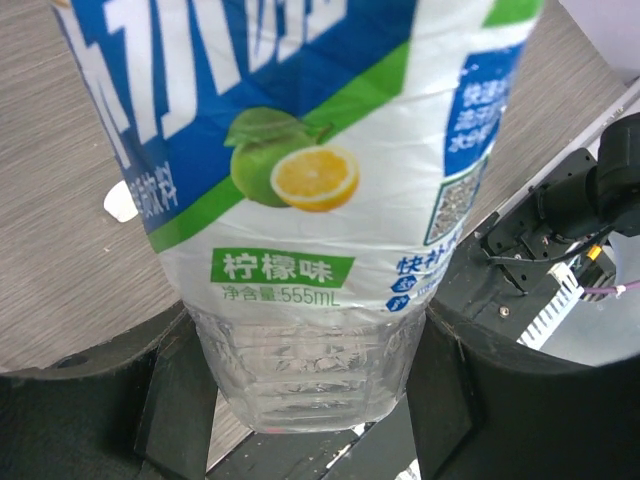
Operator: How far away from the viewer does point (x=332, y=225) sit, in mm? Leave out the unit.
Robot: 68
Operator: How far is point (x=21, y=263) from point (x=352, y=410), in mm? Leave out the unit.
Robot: 269
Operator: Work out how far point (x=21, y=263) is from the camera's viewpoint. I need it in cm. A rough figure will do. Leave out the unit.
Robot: 27
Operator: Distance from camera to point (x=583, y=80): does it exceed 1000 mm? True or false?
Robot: False
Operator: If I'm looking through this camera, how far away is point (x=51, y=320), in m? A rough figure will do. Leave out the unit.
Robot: 0.27
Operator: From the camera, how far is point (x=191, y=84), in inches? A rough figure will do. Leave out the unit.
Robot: 2
